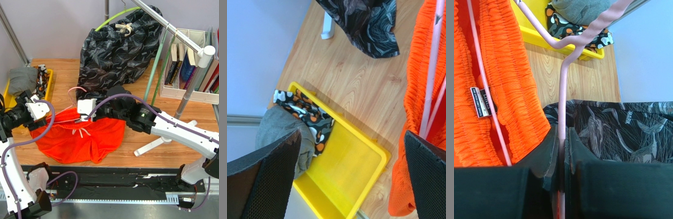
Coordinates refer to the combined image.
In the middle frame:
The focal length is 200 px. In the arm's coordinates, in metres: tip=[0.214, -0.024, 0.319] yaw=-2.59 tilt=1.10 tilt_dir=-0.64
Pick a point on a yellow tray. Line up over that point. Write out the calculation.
Yellow tray: at (353, 173)
Going straight down, the gripper lands at: (443, 134)
Offset right in the picture ~ -0.222 m
Offset up in the picture ~ -0.105 m
Picture right, in the arm's axes = (cos(yaw), sin(yaw)) = (cos(-2.59), sin(-2.59)) = (-0.852, -0.524)
Picture up, in the arm's axes = (-sin(yaw), cos(yaw)) = (0.524, -0.852)
Move = offset right * picture right + offset up * picture up = -0.222 * (-0.852, -0.524) + (-0.105) * (0.524, -0.852) = (0.134, 0.206) m
Goal = tip + move = (0.214, -0.024) + (0.134, 0.206) = (0.348, 0.182) m
Distance to move = sqrt(0.134**2 + 0.206**2) = 0.246 m
Lined up to begin with (within 0.02 m)? 0.246 >= 0.02, so no
